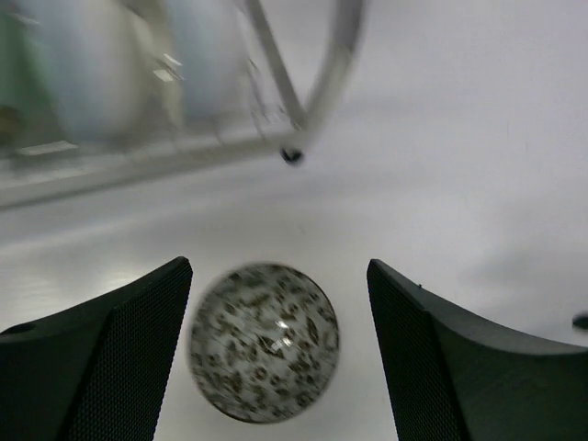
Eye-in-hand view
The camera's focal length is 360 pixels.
> Looking at the picture, what's the actual width of the patterned bowl? I need it in cm. Format: JSON
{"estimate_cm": 12.6}
